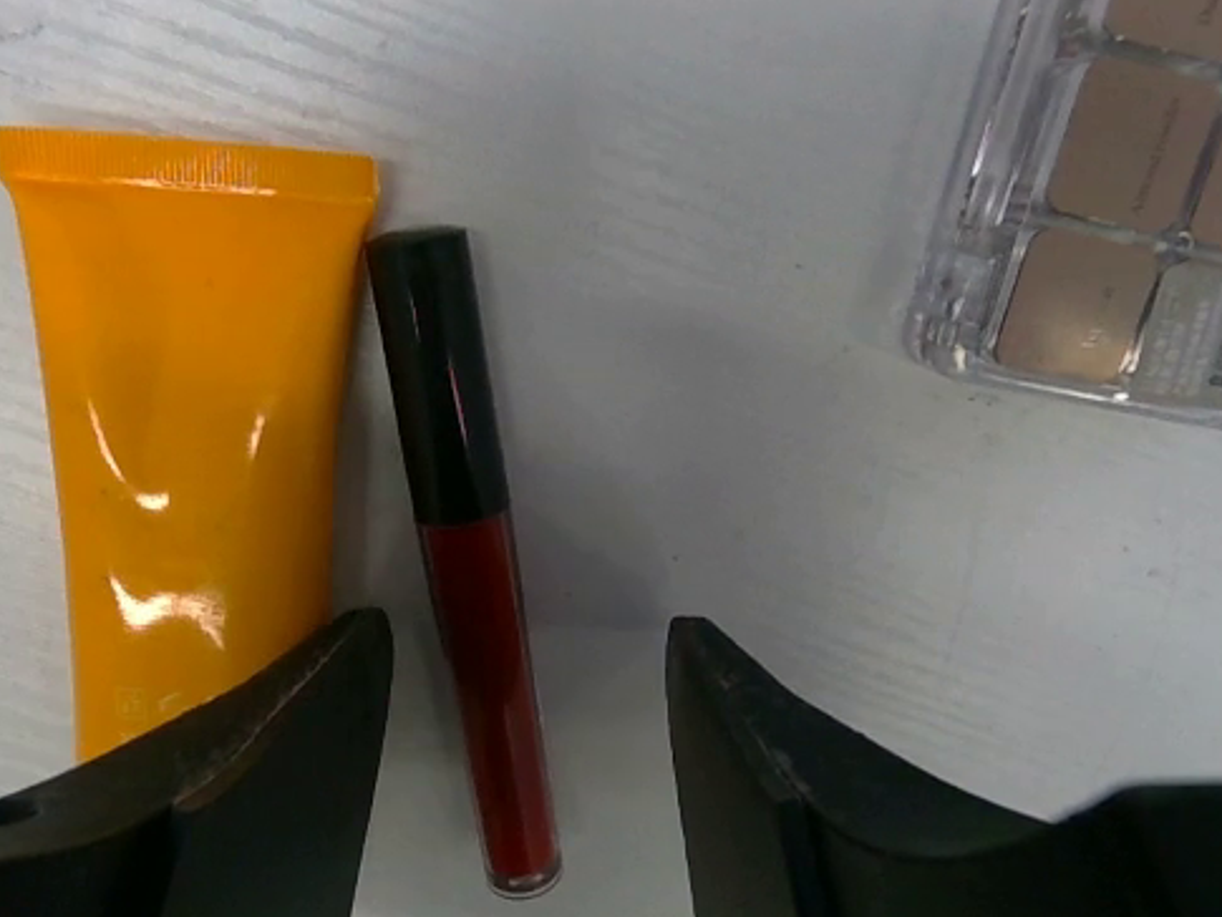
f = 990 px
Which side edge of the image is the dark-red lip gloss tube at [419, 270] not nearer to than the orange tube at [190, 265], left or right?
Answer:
left
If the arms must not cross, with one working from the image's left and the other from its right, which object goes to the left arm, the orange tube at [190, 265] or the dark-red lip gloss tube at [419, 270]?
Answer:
the orange tube
